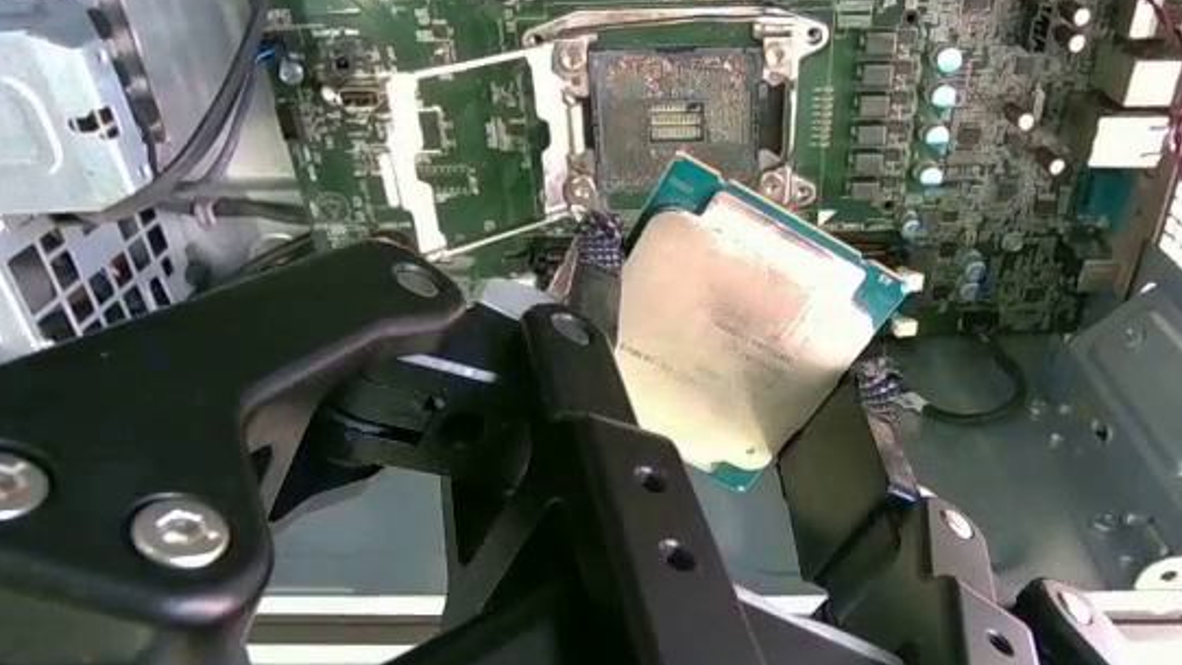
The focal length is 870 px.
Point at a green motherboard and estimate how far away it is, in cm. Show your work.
Pixel: (507, 51)
Edge pixels: (278, 106), (1069, 106)
Apparent size = 1069 - 278 = 791 px
Actual size ≈ 27.9 cm
Distance from the camera = focal length × actual size / apparent size = 870 × 27.9 / 791 = 30.7 cm
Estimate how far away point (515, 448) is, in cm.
10.8
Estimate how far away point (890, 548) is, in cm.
11.8
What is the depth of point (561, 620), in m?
0.074
